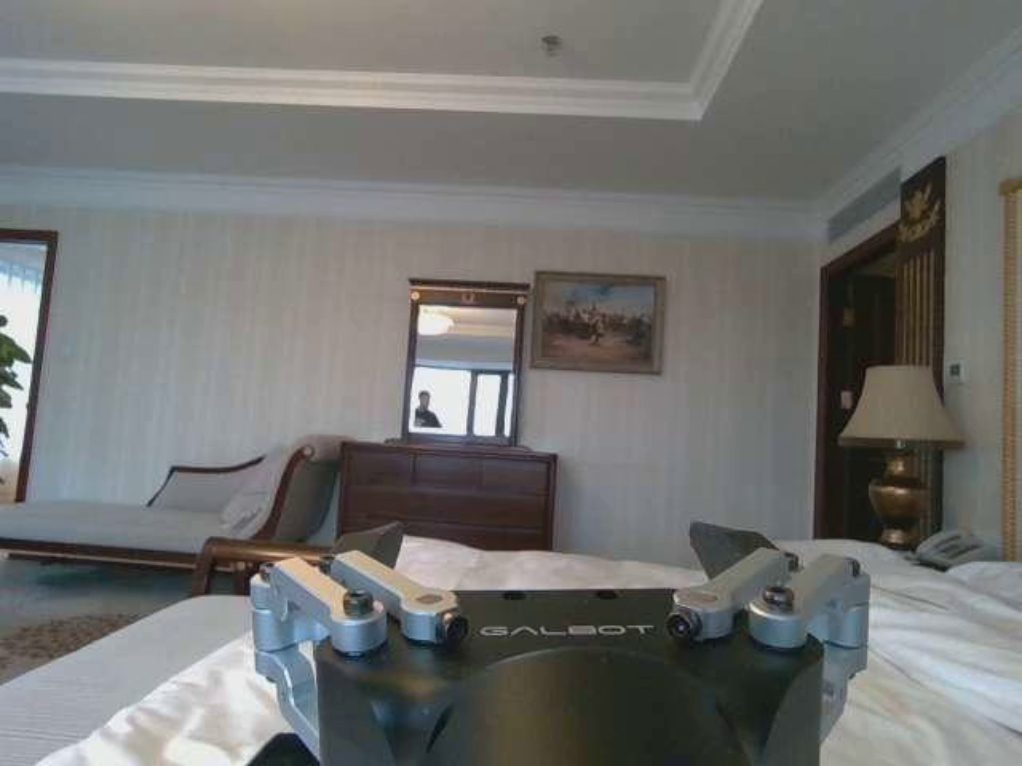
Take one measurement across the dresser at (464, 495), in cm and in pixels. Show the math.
True size ≈ 113.2 cm
Endpoints: (341, 487), (553, 501)
Size in pixels = √((553 - 341)² + (501 - 487)²) = 212 px
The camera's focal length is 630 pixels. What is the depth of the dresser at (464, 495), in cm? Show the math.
Distance from the camera = focal length × true size / size in pixels = 630 × 113.2 / 212 = 336.4 cm
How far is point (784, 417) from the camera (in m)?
3.765
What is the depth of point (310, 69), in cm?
292.3
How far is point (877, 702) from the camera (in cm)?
84.6
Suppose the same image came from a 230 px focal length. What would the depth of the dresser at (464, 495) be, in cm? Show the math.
Distance from the camera = focal length × true size / size in pixels = 230 × 113.2 / 212 = 122.8 cm
